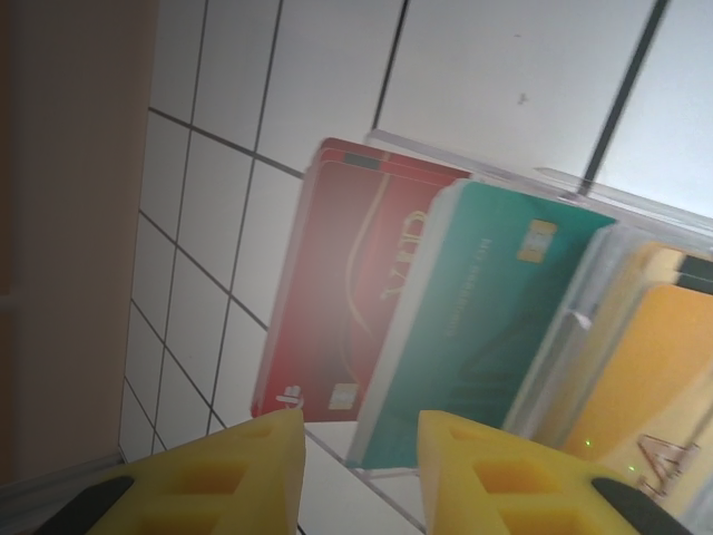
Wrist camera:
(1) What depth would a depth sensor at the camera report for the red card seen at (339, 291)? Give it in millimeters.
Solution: 129 mm
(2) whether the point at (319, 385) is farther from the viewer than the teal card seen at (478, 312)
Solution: yes
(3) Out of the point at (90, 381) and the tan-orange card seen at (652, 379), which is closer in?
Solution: the tan-orange card seen at (652, 379)
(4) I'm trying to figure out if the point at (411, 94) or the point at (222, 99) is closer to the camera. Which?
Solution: the point at (411, 94)
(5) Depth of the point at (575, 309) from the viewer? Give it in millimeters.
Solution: 100 mm
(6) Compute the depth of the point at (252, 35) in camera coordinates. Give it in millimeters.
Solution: 276 mm
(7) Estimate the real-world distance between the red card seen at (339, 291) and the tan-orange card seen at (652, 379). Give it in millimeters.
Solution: 78 mm
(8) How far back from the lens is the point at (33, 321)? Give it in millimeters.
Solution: 453 mm
